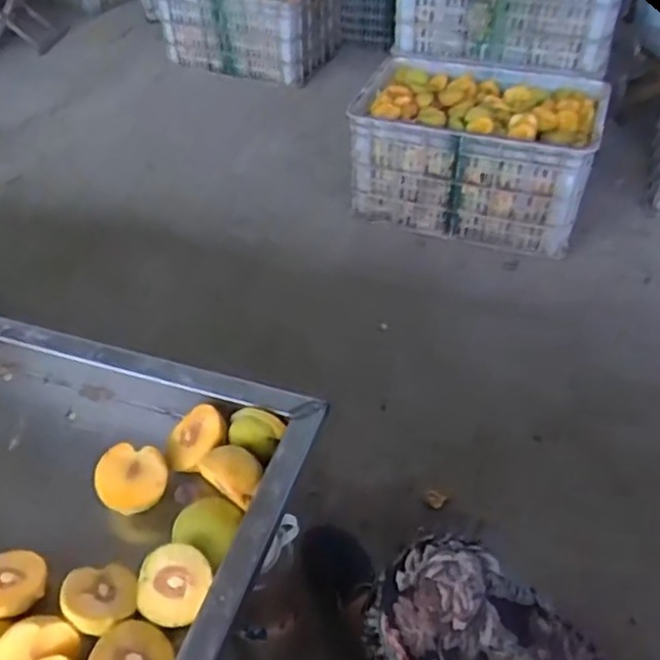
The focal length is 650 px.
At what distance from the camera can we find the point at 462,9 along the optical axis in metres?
1.37

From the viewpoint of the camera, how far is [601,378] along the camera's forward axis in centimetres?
126.3

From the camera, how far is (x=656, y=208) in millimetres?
1509

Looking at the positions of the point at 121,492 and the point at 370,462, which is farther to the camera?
the point at 370,462

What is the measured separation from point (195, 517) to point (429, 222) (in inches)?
42.31

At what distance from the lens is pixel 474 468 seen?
3.427 ft

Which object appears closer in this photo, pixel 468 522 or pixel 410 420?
pixel 468 522

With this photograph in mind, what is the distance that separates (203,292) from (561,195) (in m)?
0.77

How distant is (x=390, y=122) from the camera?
1.37 meters

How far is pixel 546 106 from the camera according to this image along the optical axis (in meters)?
1.35

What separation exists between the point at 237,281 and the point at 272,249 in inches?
16.03

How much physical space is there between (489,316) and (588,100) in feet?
1.67

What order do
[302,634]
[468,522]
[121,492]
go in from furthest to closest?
1. [468,522]
2. [302,634]
3. [121,492]

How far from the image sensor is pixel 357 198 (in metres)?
1.51

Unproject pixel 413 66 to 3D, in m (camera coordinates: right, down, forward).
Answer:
(0.198, -0.622, 1.531)

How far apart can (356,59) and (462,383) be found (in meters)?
1.51

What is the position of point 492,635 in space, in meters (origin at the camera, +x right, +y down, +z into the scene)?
(0.108, 0.203, 0.430)

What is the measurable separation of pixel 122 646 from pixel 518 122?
122.5cm

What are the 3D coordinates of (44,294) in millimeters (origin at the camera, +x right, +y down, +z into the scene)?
(-667, -83, 1517)

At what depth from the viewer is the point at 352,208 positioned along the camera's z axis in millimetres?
1532

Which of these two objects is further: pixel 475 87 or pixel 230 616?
pixel 475 87

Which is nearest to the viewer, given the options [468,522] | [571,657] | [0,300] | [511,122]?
[571,657]

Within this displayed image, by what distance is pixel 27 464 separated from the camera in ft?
2.42
